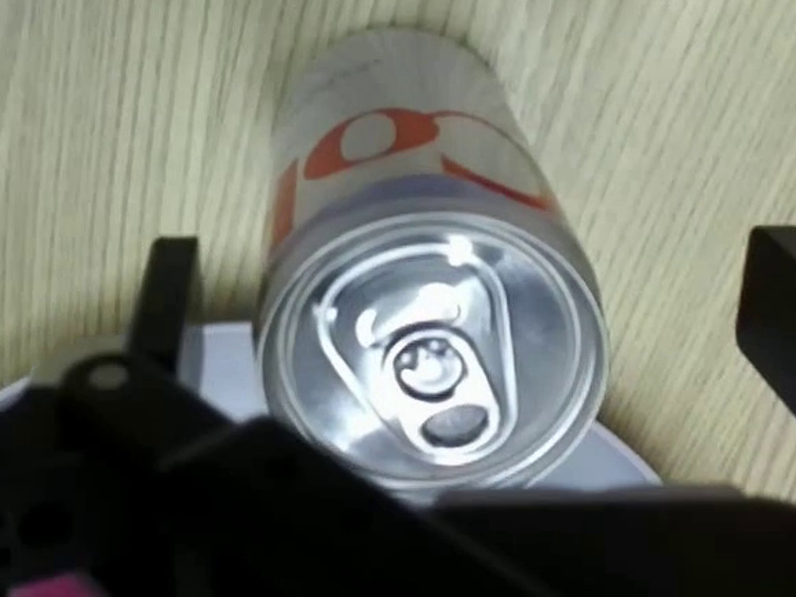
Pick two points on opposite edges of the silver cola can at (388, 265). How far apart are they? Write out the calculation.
Physical size ≈ 4.9 cm
Edges: (263, 284), (575, 239)
Size in pixels = √((575 - 263)² + (284 - 239)²) = 315 px
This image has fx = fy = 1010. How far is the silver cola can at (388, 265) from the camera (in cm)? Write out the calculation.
Depth = focal length × physical size / size in pixels = 1010 × 4.9 / 315 = 15.7 cm
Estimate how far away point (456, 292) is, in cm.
15.3
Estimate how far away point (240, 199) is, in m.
0.268
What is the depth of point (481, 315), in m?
0.154
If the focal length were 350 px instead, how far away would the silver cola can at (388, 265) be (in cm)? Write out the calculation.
Depth = focal length × physical size / size in pixels = 350 × 4.9 / 315 = 5.4 cm
